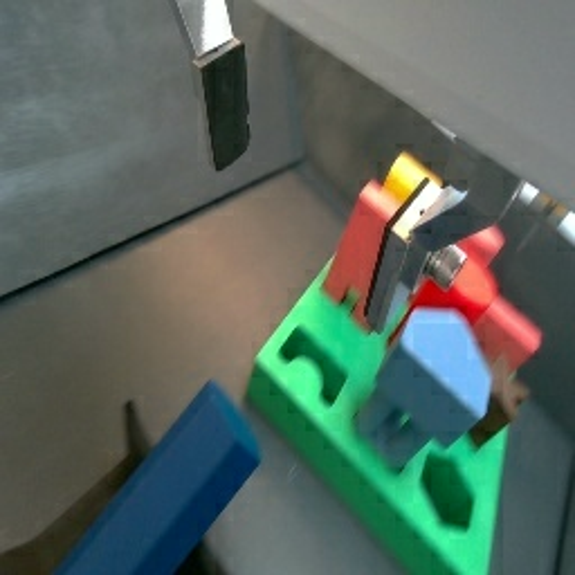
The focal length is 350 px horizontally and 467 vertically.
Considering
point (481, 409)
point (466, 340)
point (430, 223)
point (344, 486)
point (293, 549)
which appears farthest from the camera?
point (344, 486)

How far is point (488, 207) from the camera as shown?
0.290ft

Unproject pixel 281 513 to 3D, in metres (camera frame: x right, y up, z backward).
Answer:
(0.001, -0.149, -0.306)

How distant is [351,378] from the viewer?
33.9 cm

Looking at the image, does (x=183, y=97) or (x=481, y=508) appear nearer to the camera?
(x=481, y=508)

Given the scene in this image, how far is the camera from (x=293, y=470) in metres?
0.33

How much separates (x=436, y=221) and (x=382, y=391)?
194mm

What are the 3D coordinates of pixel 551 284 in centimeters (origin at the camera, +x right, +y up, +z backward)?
(33.4, 0.3, -42.8)

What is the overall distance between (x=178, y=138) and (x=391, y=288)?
1.287 ft

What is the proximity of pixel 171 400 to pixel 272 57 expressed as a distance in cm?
43.0

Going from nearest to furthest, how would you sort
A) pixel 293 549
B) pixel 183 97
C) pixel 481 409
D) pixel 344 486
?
pixel 481 409 → pixel 293 549 → pixel 344 486 → pixel 183 97

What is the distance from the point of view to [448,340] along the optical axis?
25.0 centimetres

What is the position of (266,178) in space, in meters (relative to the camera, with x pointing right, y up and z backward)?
(-0.023, 0.128, -0.548)

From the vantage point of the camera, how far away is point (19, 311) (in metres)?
0.33

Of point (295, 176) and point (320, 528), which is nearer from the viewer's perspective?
point (320, 528)

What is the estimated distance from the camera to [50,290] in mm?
348

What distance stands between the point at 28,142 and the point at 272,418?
0.31 m

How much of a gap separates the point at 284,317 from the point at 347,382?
0.363 ft

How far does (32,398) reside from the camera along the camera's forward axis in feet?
0.97

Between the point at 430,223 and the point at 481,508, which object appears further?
the point at 481,508

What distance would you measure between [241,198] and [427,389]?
0.34 meters

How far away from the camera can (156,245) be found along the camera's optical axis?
0.42 m

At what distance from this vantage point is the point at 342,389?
0.33 meters
